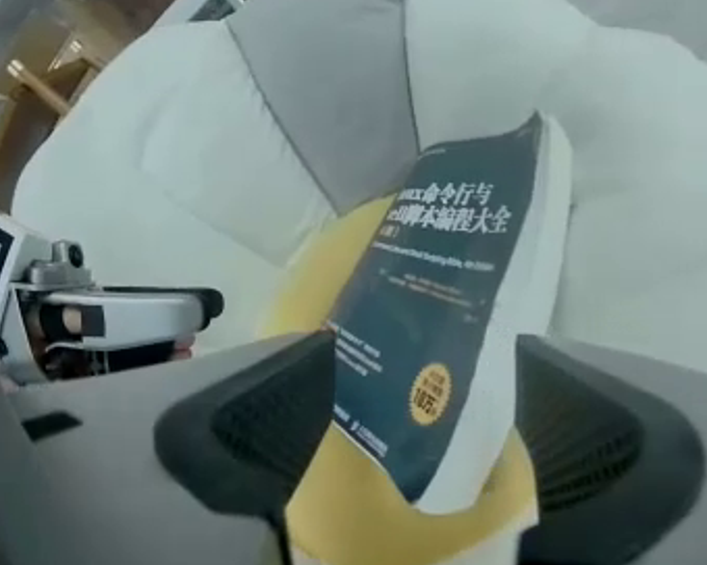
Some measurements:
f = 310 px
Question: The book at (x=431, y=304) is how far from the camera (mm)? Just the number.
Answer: 221

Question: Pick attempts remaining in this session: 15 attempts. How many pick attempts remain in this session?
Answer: 15 attempts

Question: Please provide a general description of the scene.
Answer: A thick, dark-covered book with Chinese text on its front stands between the two dark jaws of a gripper. Behind it is a large, padded surface with pale and grey panels and a yellow area in the middle. Another mechanical device is visible at the left, and some wooden items appear in the upper left corner.

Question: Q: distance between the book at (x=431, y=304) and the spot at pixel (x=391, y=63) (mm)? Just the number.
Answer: 273

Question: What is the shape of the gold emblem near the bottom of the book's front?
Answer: Round, with a scalloped edge

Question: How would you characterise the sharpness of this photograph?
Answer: The image is somewhat soft, and the smaller printed text is difficult to read.

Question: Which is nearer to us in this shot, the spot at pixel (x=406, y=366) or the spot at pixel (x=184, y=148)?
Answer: spot at pixel (x=406, y=366)

